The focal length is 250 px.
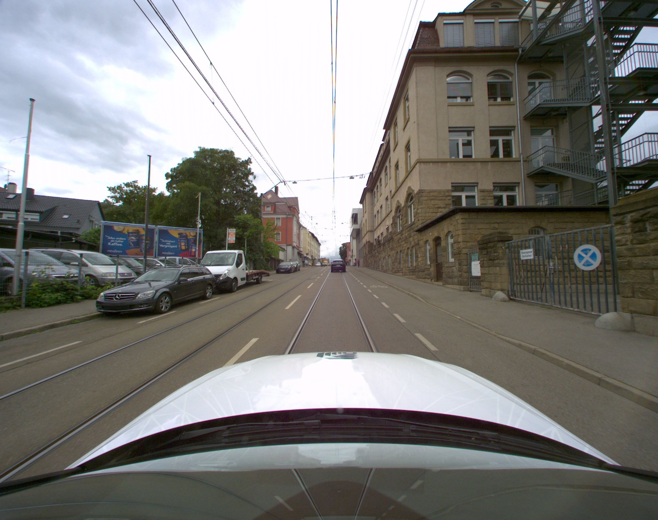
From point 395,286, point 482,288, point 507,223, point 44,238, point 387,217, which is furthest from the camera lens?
point 387,217

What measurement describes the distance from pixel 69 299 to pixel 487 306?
45.4ft

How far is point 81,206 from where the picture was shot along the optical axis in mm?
32022

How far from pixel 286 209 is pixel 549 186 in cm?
4379

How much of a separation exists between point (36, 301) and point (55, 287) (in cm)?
74

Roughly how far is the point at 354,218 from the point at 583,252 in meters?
57.8

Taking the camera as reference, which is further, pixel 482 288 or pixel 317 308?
pixel 482 288

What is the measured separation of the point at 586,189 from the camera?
1409cm

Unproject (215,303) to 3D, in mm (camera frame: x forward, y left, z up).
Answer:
(9150, 4380, -1656)

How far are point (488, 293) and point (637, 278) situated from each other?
4582 millimetres

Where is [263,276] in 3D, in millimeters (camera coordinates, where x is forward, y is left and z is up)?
(19033, 5402, -1358)

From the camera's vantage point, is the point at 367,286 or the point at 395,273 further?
the point at 395,273

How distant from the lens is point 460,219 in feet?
36.5

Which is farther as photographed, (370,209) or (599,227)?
(370,209)

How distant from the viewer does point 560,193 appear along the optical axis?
15.3 meters

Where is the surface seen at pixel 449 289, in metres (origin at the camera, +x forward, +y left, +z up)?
(11.54, -5.42, -1.42)

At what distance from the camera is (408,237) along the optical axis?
19.0 m

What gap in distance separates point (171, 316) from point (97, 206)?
3950 centimetres

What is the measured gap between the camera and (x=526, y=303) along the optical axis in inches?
302

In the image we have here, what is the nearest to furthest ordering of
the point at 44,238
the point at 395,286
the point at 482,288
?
the point at 482,288
the point at 395,286
the point at 44,238

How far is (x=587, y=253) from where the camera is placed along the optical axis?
5777 millimetres

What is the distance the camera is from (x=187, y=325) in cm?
606

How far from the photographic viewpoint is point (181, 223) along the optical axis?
25.5 meters
